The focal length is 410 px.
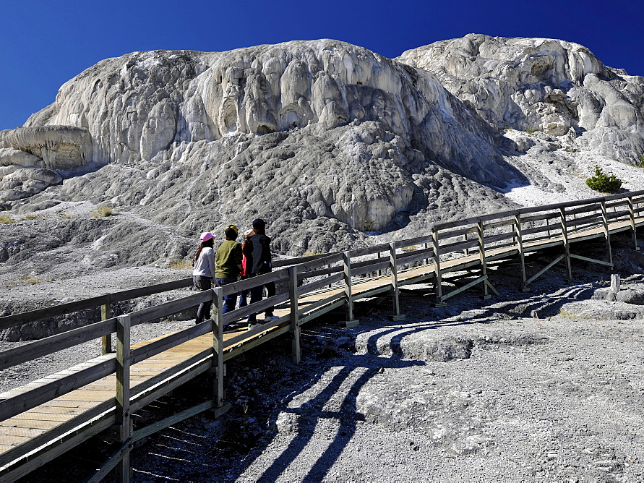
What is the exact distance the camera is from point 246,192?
2528cm

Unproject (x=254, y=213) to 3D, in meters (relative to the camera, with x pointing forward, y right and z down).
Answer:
(23.24, -3.81, -1.57)

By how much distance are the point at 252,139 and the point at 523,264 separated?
22.0m

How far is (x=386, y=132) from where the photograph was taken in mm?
27296

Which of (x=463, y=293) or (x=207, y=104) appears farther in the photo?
(x=207, y=104)

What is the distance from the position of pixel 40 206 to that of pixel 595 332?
32.2 m

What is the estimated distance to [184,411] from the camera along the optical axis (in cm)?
495

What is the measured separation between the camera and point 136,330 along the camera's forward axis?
11.9 m

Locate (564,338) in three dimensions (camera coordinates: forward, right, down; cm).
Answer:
(724, 436, 173)

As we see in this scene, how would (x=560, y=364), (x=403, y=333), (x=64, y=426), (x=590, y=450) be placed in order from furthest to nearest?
(x=403, y=333) → (x=560, y=364) → (x=590, y=450) → (x=64, y=426)

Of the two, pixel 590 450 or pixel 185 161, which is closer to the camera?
pixel 590 450

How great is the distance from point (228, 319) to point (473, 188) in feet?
76.0

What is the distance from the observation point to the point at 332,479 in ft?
13.8

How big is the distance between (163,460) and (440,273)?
728 centimetres

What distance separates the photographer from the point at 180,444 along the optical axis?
15.7 ft

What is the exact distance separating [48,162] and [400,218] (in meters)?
28.2

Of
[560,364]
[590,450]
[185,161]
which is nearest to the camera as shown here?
[590,450]

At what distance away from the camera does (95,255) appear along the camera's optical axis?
21.7 metres

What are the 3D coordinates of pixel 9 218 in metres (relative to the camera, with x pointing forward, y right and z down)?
(26.75, -19.90, -1.50)

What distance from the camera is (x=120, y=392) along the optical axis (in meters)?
4.02

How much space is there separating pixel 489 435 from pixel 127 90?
122 feet

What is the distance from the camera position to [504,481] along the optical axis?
398 cm

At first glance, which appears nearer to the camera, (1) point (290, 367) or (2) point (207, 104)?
(1) point (290, 367)
